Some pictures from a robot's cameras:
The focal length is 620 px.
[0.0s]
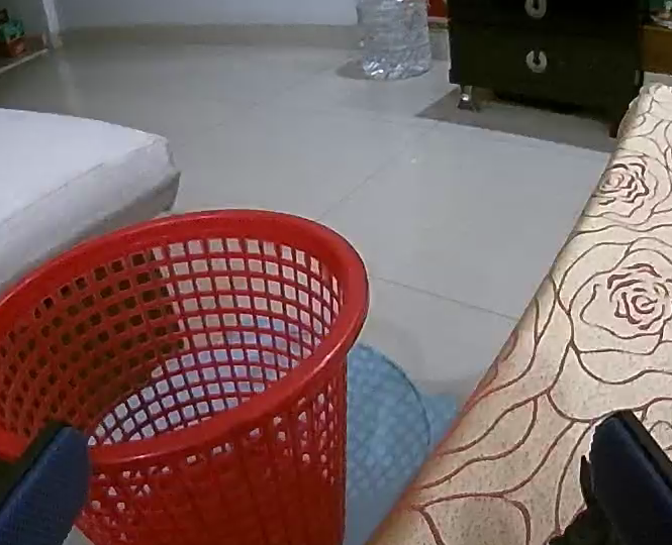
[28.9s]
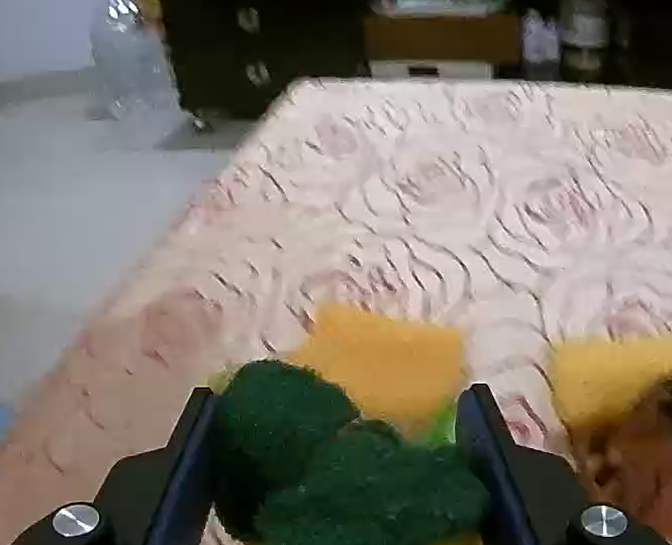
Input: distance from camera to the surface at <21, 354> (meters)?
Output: 0.99 m
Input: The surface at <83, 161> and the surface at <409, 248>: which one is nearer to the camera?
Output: The surface at <409, 248>
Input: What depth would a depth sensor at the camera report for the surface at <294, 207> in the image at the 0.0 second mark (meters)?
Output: 1.33 m
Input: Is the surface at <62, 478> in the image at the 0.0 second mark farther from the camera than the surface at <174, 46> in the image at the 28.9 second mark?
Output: No
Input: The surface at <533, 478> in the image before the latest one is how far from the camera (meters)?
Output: 0.26 m
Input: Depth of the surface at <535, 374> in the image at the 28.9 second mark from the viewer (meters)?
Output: 0.29 m
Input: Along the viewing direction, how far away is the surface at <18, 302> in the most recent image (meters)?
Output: 1.12 m
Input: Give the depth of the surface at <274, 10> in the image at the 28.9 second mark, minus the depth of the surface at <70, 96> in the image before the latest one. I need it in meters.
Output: -1.03 m
